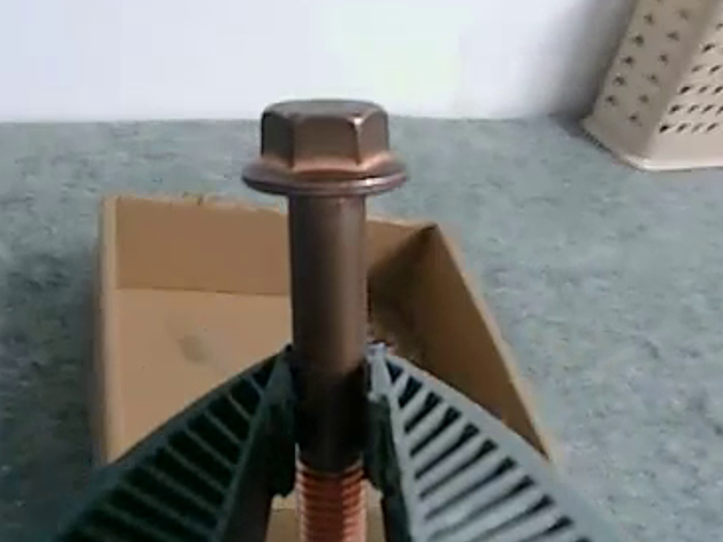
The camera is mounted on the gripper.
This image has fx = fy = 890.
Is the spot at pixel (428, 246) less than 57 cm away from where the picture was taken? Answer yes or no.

yes

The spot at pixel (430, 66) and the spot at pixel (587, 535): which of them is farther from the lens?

the spot at pixel (430, 66)

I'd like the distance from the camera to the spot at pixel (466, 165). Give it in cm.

approximately 57.9 cm

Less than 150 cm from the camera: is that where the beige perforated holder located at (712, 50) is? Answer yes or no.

yes

